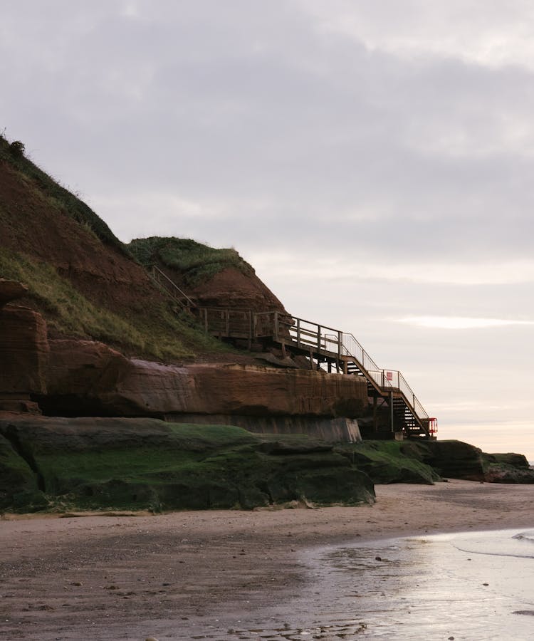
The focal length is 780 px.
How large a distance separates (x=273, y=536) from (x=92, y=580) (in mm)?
5159

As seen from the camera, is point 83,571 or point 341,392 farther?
point 341,392

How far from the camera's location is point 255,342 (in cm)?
3641

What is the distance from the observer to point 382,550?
11.7 meters

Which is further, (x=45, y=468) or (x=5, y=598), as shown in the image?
(x=45, y=468)

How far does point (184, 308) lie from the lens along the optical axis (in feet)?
118

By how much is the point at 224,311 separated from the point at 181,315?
3.85 m

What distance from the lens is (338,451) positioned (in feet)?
84.8

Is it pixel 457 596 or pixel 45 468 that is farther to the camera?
pixel 45 468

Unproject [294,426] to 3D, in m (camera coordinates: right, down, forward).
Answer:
(1.04, 4.04, 29.69)

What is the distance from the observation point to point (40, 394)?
1975 cm

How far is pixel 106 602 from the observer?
22.8 feet

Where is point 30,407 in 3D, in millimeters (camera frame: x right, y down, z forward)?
(-5754, 2109, 19062)

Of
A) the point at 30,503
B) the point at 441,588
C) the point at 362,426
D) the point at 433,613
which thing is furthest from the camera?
the point at 362,426

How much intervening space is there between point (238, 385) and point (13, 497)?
12.4 m

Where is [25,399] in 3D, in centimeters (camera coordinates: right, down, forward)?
(-595, 196, 1931)

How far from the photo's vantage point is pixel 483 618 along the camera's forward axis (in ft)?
21.9

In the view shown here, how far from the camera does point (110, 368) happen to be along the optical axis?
21781 mm

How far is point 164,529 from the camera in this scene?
13.0 meters

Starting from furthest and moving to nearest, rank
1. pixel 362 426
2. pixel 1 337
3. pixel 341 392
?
pixel 362 426, pixel 341 392, pixel 1 337

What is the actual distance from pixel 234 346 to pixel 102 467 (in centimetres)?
2013

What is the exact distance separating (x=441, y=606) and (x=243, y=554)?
12.8ft

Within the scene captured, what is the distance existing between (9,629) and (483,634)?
3597 millimetres
